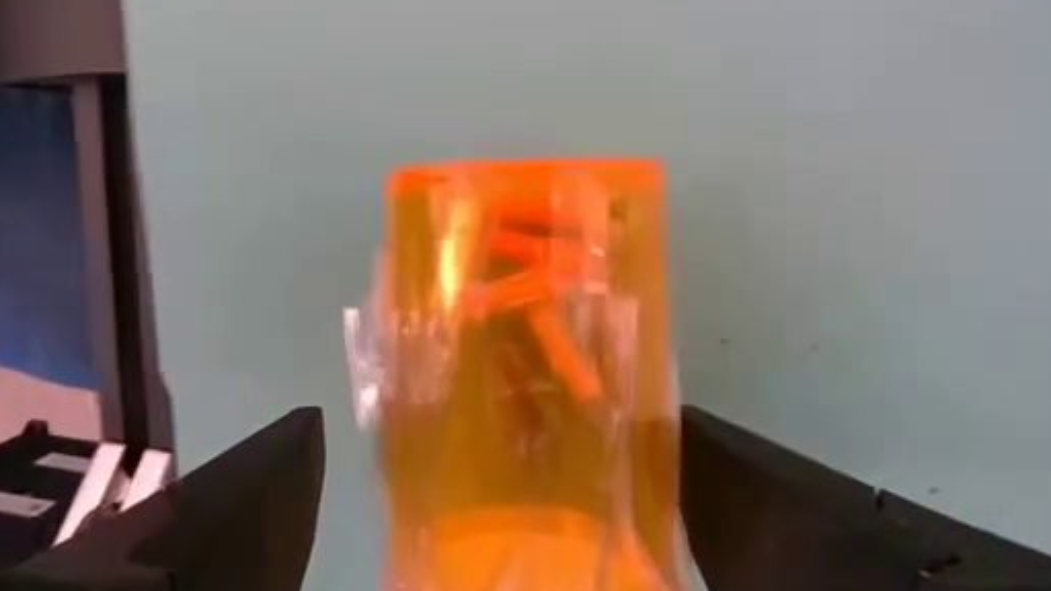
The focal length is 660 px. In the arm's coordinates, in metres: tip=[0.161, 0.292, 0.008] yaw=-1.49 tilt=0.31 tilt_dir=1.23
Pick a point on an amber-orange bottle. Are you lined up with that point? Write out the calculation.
Amber-orange bottle: pixel (526, 395)
Where the gripper would land: (491, 429)
Error right in the image ≈ 0.007 m
Error up in the image ≈ 0.013 m
Image right, in the arm's axes = (cos(yaw), sin(yaw)) = (cos(-1.49), sin(-1.49)) = (0.081, -0.997)
Image up, in the arm's axes = (-sin(yaw), cos(yaw)) = (0.997, 0.081)
Move = error right · image right + error up · image up = 0.007 · (0.081, -0.997) + 0.013 · (0.997, 0.081) = (0.014, -0.006) m
New position = tip + move = (0.161, 0.292) + (0.014, -0.006) = (0.175, 0.286) m
Distance to move = √(0.014² + (-0.006)²) = 0.015 m
Lined up (within 0.02 m)? 0.015 < 0.02, so yes
